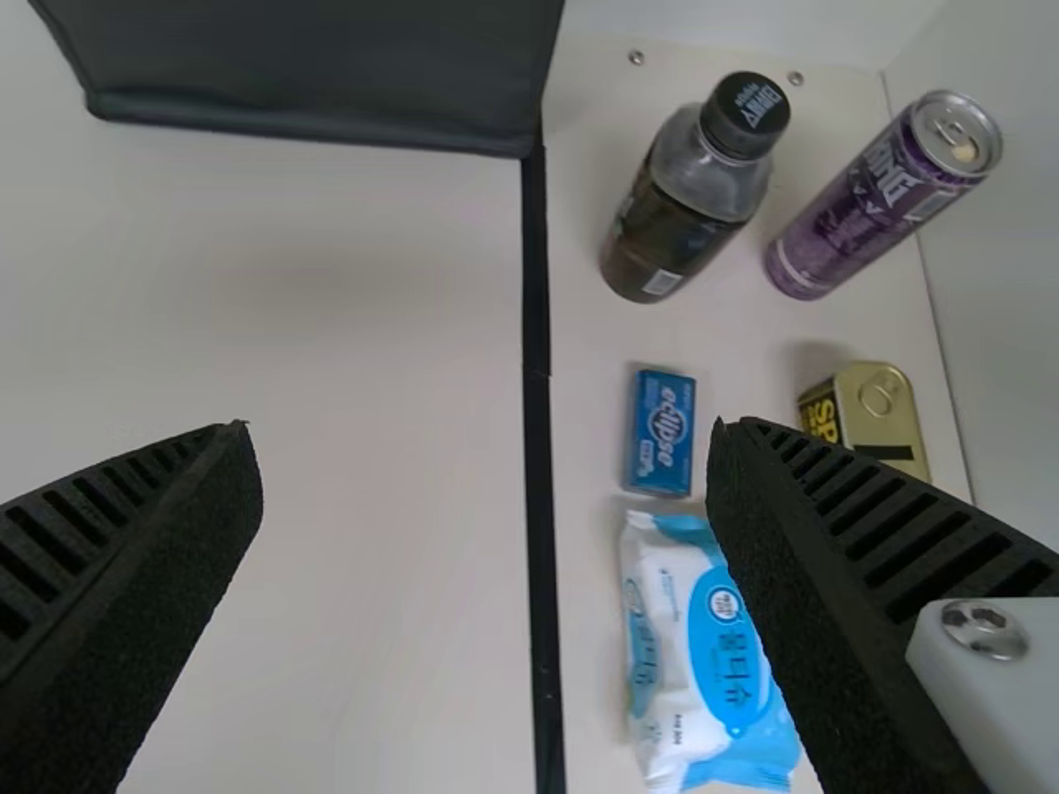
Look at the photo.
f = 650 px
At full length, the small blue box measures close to 81 mm.
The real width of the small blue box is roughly 39 mm.
